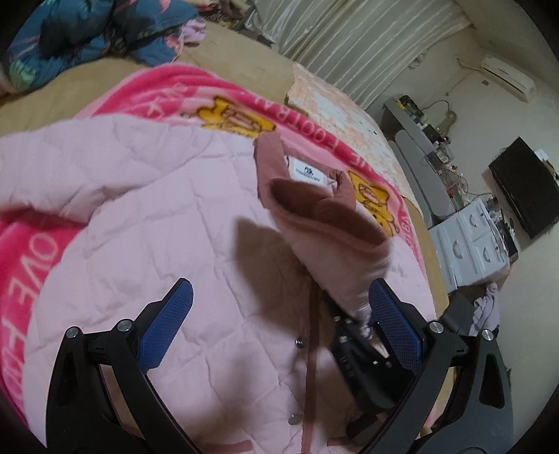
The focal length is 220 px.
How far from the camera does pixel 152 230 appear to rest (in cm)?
19.9

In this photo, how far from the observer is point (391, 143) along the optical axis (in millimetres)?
2019

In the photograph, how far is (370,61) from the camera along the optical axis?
1.85m

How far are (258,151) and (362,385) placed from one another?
1.129 ft

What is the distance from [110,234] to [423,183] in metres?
1.98

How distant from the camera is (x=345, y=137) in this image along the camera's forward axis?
0.75m

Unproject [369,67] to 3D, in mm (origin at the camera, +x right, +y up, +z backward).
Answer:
(1070, 1859, -1922)

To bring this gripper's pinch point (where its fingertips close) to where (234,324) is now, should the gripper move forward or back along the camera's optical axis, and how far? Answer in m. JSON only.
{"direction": "forward", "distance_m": 0.069}

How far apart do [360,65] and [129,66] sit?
2535 millimetres

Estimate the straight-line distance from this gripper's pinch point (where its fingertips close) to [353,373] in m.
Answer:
0.10

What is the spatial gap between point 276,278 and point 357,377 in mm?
155

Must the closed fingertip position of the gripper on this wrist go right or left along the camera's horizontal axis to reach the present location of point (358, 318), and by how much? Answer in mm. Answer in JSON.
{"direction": "right", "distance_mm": 79}

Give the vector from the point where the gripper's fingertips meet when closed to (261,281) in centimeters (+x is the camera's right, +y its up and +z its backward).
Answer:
(-2.2, -3.4, -11.6)

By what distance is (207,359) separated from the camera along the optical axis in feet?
0.54

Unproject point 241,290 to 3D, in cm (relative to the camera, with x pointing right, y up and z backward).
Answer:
(-4.2, -7.4, -22.7)

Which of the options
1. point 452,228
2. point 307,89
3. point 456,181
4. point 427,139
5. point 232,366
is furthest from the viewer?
point 427,139

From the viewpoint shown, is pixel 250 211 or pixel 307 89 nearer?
pixel 250 211

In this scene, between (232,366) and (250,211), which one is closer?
(232,366)

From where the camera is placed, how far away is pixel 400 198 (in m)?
0.68

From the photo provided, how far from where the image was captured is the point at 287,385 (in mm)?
185

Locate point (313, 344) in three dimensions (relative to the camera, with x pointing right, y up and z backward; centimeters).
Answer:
(4.1, -15.0, -23.2)

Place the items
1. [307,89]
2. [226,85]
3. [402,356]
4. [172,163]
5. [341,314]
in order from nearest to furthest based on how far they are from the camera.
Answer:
[402,356]
[341,314]
[172,163]
[226,85]
[307,89]

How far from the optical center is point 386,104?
228.7cm

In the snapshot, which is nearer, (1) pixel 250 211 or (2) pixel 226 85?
(1) pixel 250 211

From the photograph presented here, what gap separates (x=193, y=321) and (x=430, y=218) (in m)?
1.74

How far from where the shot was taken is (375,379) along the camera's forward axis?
0.12 metres

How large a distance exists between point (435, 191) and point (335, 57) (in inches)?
72.19
